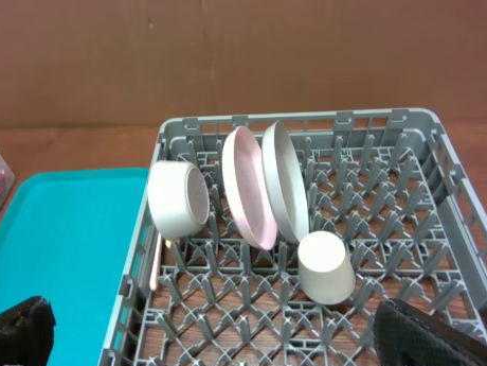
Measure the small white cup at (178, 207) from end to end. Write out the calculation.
True size: about 10.4 cm
Edge pixels: (178, 161), (178, 238)
Size in the image = 238 - 161 = 77 px
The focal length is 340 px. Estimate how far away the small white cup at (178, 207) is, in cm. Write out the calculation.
Distance = focal length * true size / size in the image = 340 * 10.4 / 77 = 45.9 cm
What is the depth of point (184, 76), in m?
0.718
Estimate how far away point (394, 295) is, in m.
0.493
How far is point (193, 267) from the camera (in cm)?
53.9
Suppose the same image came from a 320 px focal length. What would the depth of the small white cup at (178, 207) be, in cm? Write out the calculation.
Distance = focal length * true size / size in the image = 320 * 10.4 / 77 = 43.2 cm
